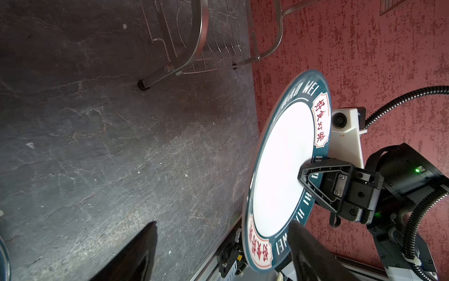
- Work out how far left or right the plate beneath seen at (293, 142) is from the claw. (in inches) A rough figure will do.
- Maybe 3 in right.
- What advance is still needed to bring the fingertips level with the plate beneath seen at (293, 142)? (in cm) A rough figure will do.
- 9 cm from the fingertips.
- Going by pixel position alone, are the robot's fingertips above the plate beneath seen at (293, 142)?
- No.
